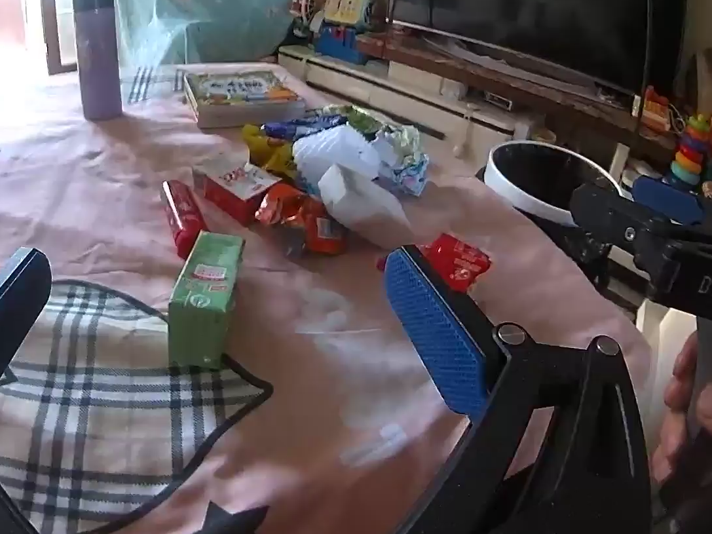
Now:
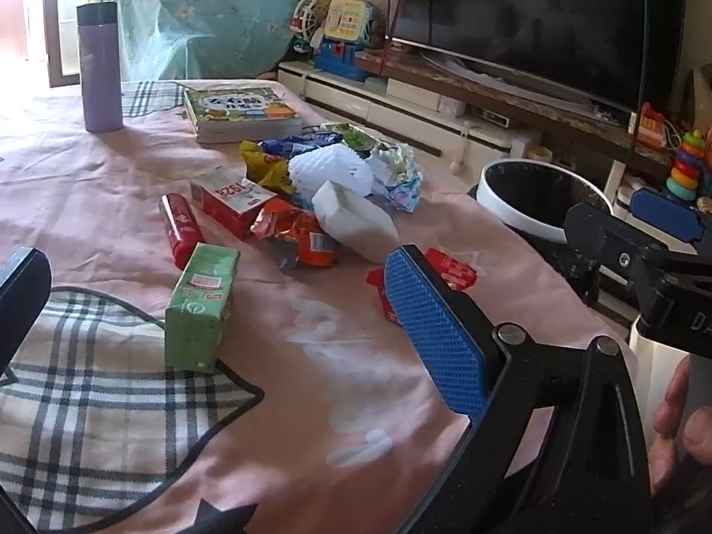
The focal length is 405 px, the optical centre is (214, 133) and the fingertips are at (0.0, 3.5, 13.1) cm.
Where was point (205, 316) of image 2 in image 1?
[210, 309]
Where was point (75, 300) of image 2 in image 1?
[75, 293]
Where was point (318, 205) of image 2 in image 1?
[324, 190]
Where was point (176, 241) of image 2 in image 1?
[178, 230]
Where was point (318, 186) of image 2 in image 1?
[324, 170]
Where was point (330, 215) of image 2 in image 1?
[337, 200]
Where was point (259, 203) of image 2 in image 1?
[263, 189]
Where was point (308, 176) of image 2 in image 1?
[314, 160]
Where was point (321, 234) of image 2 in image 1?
[329, 219]
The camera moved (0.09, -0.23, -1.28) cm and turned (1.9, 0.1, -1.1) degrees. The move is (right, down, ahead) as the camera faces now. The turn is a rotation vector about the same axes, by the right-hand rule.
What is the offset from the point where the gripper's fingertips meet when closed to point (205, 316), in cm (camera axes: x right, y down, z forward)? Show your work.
In image 1: (210, 309)
Lens distortion: small
Corrected for the turn = (210, 309) rotated by (-1.9, -0.1, 1.1) degrees = (206, 325)
Disparity in y = 325 - 316 = 9 px, too small to triangulate
Depth ≈ 20.5 cm
Right of the camera ≈ -0.5 cm
Down from the camera ≈ 10.0 cm
Offset = (right, down, depth) - fingertips = (-0.5, 10.0, 20.5) - (0.0, 3.5, 13.1) = (-0.5, 6.5, 7.4) cm
Between the fingers? no
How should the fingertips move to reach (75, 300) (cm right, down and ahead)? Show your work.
In image 1: (75, 293)
Lens distortion: too large to triangulate
Depth ≈ 28.0 cm
Right of the camera ≈ -10.7 cm
Down from the camera ≈ 12.9 cm
Offset = (right, down, depth) - fingertips = (-10.7, 12.9, 28.0) - (0.0, 3.5, 13.1) = (-10.7, 9.4, 14.9) cm
Between the fingers? no
